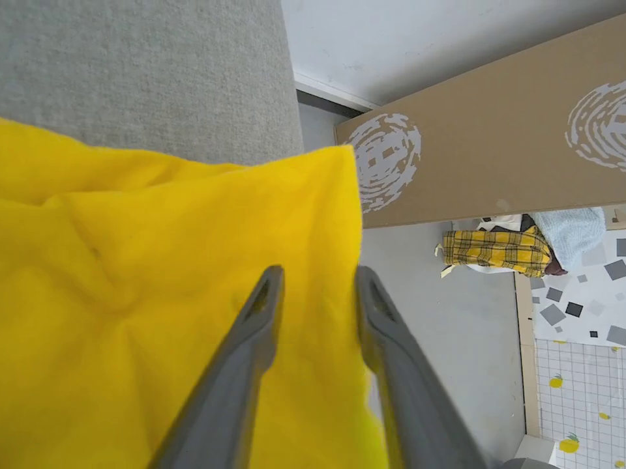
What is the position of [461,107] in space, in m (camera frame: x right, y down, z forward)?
(0.266, -0.228, 0.565)

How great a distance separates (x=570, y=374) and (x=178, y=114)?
1799 millimetres

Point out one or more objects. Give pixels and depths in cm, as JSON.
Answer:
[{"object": "tabletop", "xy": [100, 59], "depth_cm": 11.2}]

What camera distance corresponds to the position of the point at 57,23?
0.340 feet

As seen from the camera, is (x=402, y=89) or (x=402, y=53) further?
(x=402, y=89)

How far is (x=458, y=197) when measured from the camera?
0.578 meters

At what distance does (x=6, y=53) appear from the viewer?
3.66 inches

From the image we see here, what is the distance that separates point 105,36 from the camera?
115mm

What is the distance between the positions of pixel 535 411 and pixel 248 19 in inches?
74.28

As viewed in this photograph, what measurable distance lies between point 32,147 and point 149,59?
5.7 cm

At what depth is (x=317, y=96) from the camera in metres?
0.667

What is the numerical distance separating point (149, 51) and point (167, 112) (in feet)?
0.082

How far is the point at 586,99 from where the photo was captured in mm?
433

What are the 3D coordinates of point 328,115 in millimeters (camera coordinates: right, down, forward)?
(34, -259, 698)

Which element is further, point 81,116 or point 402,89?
point 402,89

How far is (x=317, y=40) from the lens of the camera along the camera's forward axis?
48.7 centimetres

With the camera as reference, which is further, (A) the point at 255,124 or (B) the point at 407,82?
(B) the point at 407,82

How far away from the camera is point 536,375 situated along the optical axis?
1424 mm
